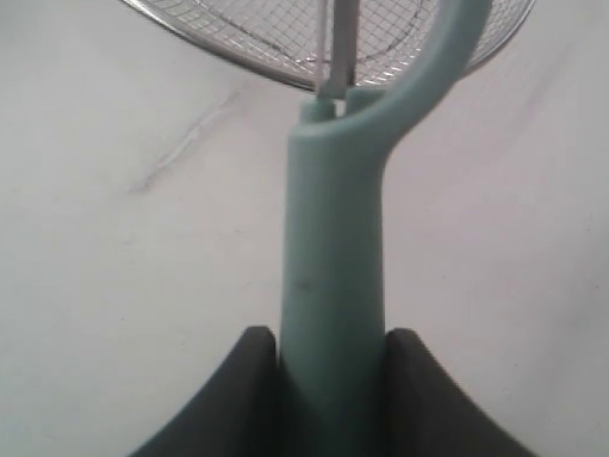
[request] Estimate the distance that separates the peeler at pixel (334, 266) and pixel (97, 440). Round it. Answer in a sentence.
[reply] Taking depth into account, the peeler at pixel (334, 266) and pixel (97, 440) are 23cm apart.
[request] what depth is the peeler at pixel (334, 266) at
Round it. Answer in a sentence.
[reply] Measured from the camera, the peeler at pixel (334, 266) is 10cm away.
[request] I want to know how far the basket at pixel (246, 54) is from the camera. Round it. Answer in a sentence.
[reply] The distance from the camera to the basket at pixel (246, 54) comes out to 26cm.
